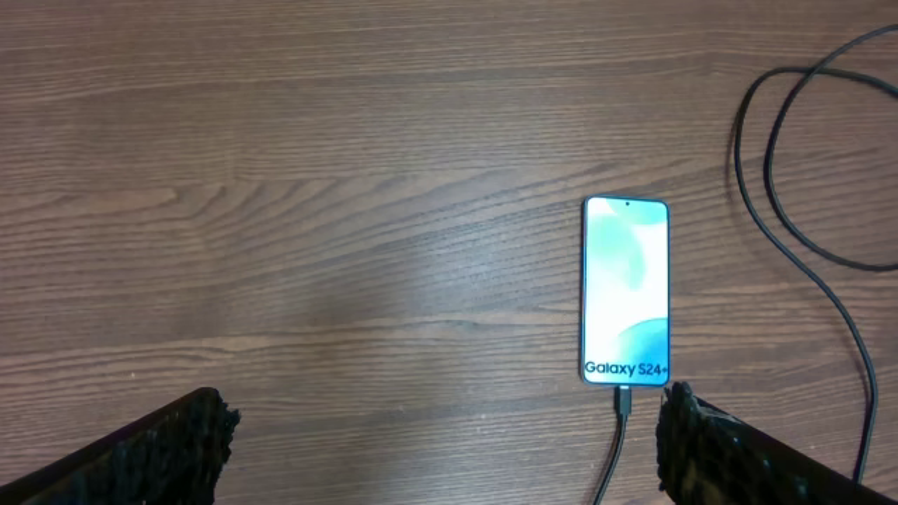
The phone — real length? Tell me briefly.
Tip to tip, the phone measures about 15.7 cm.

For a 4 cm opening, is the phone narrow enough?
no

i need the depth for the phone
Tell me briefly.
The distance between the lens and the phone is 37.7 cm.

